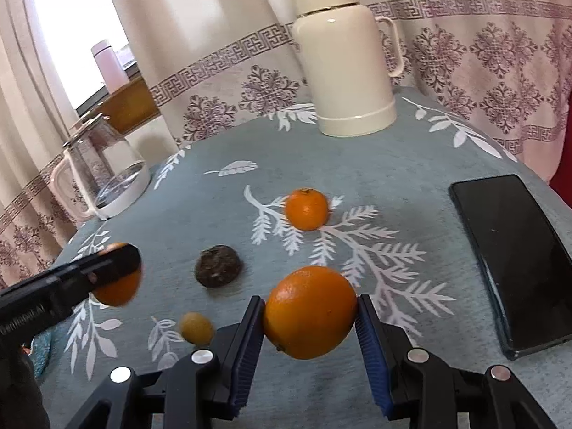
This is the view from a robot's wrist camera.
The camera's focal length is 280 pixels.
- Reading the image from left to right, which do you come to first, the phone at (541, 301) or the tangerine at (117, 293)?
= the tangerine
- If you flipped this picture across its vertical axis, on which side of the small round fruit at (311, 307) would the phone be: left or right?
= left
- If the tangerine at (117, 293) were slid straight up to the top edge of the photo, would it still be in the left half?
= yes
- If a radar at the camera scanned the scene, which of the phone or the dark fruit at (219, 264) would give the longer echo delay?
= the dark fruit
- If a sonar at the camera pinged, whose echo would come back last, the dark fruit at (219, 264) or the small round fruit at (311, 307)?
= the dark fruit
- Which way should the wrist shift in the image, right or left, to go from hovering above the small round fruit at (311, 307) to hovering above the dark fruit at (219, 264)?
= left
